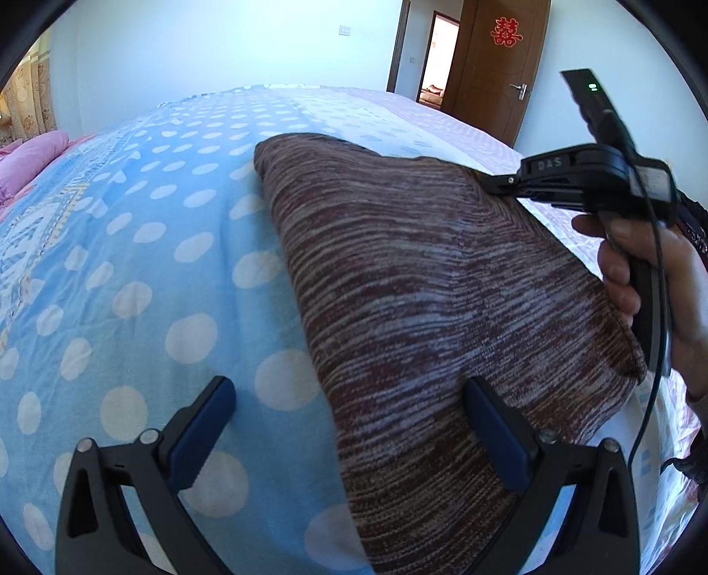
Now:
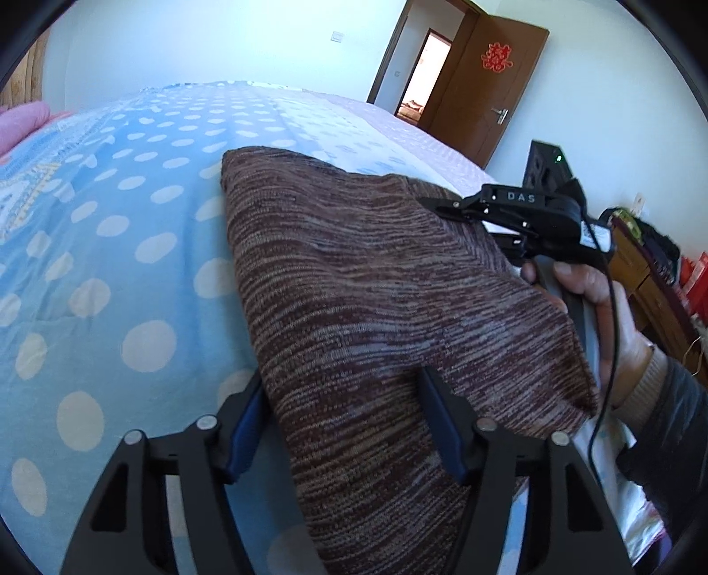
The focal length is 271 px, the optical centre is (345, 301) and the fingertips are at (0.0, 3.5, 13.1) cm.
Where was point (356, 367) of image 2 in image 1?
[410, 339]
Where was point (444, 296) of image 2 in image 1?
[484, 265]
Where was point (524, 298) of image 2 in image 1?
[562, 265]
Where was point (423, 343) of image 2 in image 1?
[465, 315]
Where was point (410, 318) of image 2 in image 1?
[453, 289]
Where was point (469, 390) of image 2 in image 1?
[514, 361]
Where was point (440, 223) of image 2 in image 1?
[477, 196]
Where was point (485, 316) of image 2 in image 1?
[525, 284]
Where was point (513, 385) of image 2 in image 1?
[557, 353]
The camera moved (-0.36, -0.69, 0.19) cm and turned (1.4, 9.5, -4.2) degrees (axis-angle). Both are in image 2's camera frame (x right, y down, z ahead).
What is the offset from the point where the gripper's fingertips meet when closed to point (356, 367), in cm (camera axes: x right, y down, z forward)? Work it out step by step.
In image 1: (410, 339)
Lens distortion: small
With the camera's turn undone = (410, 339) rotated by (-1.4, -9.5, 4.2) degrees = (361, 348)
Shift in y = 348 − 367 = -19 px
Pixels from centre = 348 − 301 = 47 px
Depth = (focal length × move down − pixels from centre × move ahead) ÷ shift = (271 × (-0.69) − 47 × 0.19) ÷ (-19) = (-186.99 − 8.93) ÷ (-19) = -195.92 ÷ (-19) = 10.3 cm
Right of the camera = (x − centre x) × depth ÷ focal length = (356 − 345) × 10.3 ÷ 271 = 0.4 cm
Down from the camera = (y − centre y) × depth ÷ focal length = (367 − 301) × 10.3 ÷ 271 = 2.5 cm
Offset = (right, down, depth) − fingertips = (0.4, 2.5, 10.3) − (0.0, 3.5, 13.1) = (0.4, -1.0, -2.8) cm
If I closed now, would that point be between the fingertips? maybe
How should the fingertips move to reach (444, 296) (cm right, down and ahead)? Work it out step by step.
In image 1: (484, 265)
Lens distortion: too large to triangulate
Depth by eye ≈ 14.7 cm
Right of the camera ≈ 5.6 cm
Down from the camera ≈ -0.3 cm
Offset = (right, down, depth) − fingertips = (5.6, -0.3, 14.7) − (0.0, 3.5, 13.1) = (5.6, -3.8, 1.6) cm
If I closed now, would that point be between the fingertips? no
